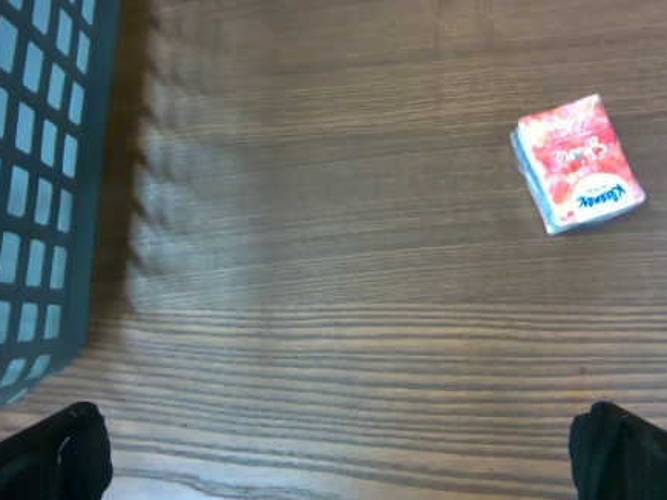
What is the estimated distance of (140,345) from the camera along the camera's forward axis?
353 millimetres

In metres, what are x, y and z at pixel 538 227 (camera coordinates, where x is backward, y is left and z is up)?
(-0.320, -0.134, 0.014)

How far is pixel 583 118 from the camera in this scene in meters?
0.299

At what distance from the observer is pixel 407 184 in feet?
1.114

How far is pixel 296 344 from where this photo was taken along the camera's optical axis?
1.099 ft

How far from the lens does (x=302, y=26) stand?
0.371m

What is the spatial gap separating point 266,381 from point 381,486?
0.100m

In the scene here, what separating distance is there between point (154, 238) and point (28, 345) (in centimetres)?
10.8

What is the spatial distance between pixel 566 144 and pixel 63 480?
30.3cm

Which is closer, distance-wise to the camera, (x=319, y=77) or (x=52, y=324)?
(x=52, y=324)

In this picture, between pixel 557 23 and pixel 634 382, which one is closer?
pixel 634 382

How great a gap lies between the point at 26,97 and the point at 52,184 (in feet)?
0.171

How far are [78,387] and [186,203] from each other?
15.1cm

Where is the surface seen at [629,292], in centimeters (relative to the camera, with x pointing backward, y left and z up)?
(-30.5, -18.6, -2.7)

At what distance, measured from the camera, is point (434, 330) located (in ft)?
1.054

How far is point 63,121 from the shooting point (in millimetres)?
316

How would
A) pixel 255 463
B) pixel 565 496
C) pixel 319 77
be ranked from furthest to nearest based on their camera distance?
1. pixel 319 77
2. pixel 255 463
3. pixel 565 496

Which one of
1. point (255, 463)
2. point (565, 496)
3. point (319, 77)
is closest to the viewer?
point (565, 496)

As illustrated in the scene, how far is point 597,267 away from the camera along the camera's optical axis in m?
0.310

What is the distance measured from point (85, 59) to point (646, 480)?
0.377 meters

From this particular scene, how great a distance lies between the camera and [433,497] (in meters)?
0.306

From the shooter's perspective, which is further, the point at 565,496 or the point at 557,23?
the point at 557,23

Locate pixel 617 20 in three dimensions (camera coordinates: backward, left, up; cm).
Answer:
(-33.3, -19.4, 15.7)
